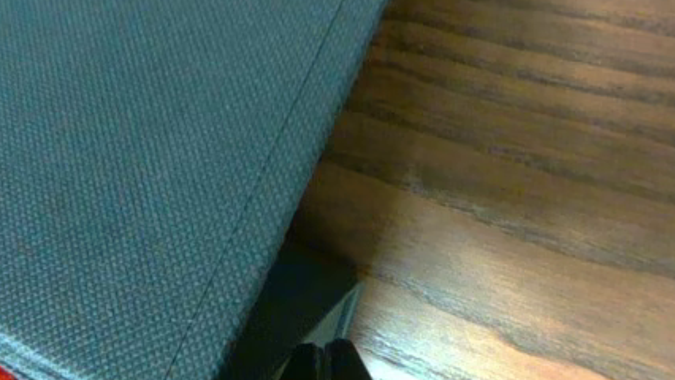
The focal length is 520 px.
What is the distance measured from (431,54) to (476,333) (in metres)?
0.070

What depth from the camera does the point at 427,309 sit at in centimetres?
13.3

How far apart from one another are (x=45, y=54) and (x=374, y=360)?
107mm

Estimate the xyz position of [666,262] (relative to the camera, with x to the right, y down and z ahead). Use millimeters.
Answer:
(72, 16, 114)

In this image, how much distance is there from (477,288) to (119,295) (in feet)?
0.288

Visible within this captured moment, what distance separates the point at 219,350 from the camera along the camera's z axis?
0.067 meters

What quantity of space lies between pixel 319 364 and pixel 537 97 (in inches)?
3.04

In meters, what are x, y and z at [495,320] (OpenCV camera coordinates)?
(0.039, 0.032, 0.128)

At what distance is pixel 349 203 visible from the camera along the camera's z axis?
0.136 metres

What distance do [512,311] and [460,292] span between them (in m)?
0.013

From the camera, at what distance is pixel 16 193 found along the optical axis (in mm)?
75

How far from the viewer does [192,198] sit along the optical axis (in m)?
0.075

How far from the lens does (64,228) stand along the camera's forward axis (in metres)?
0.073

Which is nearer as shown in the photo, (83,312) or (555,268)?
(83,312)

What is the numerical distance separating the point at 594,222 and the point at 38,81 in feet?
0.381

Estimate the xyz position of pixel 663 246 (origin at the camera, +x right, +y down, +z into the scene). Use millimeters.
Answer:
(71, 12, 114)

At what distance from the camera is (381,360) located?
139 millimetres

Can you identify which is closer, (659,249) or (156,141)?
(156,141)

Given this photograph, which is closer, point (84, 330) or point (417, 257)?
point (84, 330)

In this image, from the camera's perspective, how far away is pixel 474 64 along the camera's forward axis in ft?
0.398

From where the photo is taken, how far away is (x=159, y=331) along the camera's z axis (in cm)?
6.8
